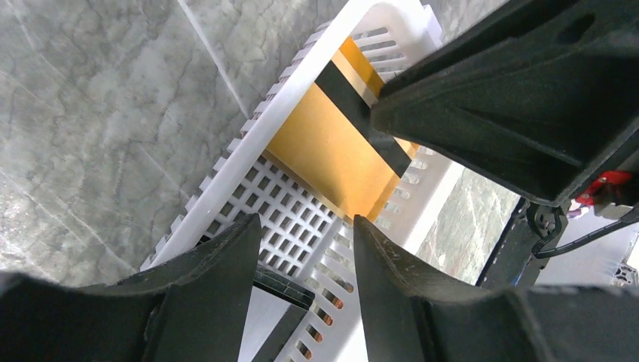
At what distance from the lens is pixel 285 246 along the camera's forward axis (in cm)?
17.3

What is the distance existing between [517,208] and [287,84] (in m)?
0.304

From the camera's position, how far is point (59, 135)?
0.355 feet

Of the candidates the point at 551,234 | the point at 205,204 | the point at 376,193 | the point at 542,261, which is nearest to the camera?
the point at 205,204

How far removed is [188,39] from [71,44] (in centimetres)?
3.7

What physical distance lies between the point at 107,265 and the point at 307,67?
0.107 metres

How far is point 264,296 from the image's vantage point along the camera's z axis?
0.170 meters

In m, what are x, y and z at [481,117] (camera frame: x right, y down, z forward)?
(0.058, -0.024, 0.116)

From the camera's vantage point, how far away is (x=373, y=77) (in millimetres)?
152

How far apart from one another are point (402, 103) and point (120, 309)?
0.378 feet

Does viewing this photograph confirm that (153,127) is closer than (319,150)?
Yes

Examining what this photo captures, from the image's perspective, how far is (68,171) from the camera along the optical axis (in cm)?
11.2

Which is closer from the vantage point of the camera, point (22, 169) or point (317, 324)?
point (22, 169)

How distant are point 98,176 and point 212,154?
0.138ft

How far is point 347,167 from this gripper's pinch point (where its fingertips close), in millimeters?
32

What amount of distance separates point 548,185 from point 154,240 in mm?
156

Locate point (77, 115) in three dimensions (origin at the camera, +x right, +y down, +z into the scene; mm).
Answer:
(-82, -23, 110)

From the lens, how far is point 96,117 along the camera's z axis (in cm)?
11.3

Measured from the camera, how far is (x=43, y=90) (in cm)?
10.3

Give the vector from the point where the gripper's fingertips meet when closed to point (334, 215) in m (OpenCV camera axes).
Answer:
(0.015, 0.001, 0.033)

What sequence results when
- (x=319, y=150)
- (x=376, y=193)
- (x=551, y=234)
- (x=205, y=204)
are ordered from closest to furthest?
(x=205, y=204) → (x=319, y=150) → (x=376, y=193) → (x=551, y=234)

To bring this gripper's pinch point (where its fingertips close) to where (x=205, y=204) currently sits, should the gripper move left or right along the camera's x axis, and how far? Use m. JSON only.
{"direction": "left", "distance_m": 0.029}

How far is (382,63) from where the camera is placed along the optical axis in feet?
0.499

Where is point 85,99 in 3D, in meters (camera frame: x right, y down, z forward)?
(-0.080, -0.029, 0.110)

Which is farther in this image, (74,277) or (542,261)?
(542,261)

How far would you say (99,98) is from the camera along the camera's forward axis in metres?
0.112

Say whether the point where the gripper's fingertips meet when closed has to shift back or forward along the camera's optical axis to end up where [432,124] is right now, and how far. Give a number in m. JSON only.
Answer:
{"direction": "back", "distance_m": 0.019}
